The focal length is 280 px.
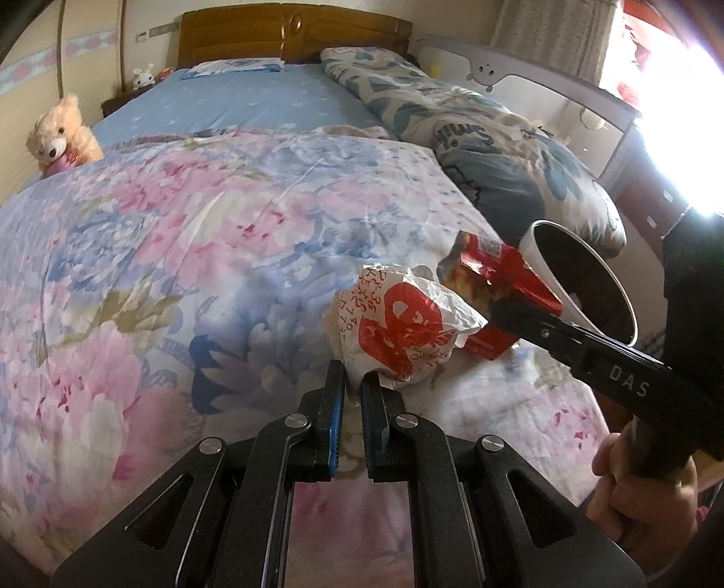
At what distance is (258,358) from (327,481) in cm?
9.4

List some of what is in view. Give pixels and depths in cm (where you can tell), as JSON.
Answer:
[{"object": "rolled blue-patterned duvet", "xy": [475, 136], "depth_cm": 41.9}, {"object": "teddy bear", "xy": [59, 136]}, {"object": "floral quilt", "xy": [203, 225], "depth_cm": 20.8}]

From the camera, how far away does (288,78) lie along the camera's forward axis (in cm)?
110.0

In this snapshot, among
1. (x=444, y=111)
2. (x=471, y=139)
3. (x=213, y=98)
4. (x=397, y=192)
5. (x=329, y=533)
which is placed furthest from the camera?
(x=213, y=98)

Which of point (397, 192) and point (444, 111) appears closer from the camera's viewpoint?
point (397, 192)

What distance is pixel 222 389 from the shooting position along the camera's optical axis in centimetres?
13.2

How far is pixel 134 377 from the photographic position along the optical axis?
0.122 meters

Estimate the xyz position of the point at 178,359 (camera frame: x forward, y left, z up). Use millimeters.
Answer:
(136, 97, -36)

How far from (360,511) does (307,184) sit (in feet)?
0.908

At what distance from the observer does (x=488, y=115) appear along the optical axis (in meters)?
0.643

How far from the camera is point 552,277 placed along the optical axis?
0.699 feet

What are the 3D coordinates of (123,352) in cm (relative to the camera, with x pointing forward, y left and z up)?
(12.9, 13.9, -3.4)

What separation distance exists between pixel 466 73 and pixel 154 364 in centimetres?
180.2

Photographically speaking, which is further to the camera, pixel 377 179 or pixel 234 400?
pixel 377 179

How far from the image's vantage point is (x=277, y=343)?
15.5 cm

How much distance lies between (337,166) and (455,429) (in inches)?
11.47

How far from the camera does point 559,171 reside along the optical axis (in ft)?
1.341

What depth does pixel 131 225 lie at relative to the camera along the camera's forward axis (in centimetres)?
19.8
